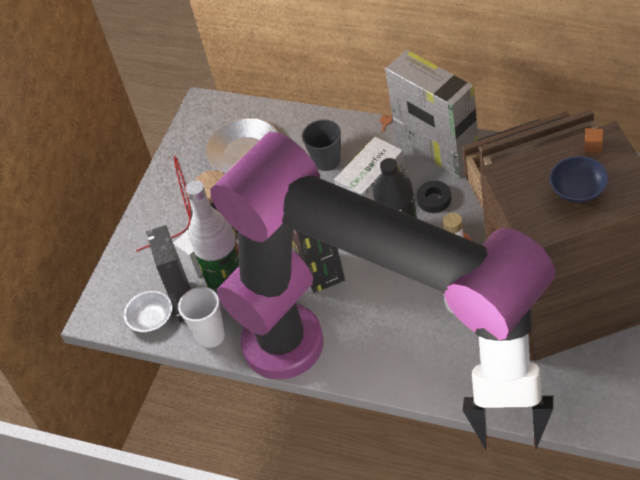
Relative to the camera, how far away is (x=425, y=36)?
2.543 m

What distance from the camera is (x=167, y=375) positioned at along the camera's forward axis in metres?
3.234

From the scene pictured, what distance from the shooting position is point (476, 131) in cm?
242.6

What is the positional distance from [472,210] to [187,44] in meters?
1.767

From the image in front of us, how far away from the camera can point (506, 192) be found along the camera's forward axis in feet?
6.694

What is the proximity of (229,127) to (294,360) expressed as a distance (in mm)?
592

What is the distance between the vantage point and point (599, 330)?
219.2cm

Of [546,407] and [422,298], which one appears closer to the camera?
[546,407]

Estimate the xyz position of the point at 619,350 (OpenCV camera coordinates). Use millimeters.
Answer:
(502, 185, 2191)

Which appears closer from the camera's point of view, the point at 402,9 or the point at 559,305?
the point at 559,305

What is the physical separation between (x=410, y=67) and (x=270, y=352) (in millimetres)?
583

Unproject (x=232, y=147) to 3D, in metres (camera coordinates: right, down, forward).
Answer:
(-0.174, -0.184, 2.603)

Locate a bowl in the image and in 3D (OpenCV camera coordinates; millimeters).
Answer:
(148,311), at (-313, 130, 2385)

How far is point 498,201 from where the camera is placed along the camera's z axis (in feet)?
6.664

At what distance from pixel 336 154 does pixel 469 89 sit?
30.9cm

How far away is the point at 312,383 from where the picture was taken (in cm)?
224.3

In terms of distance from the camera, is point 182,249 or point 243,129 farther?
point 243,129

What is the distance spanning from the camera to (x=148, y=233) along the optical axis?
2277 mm
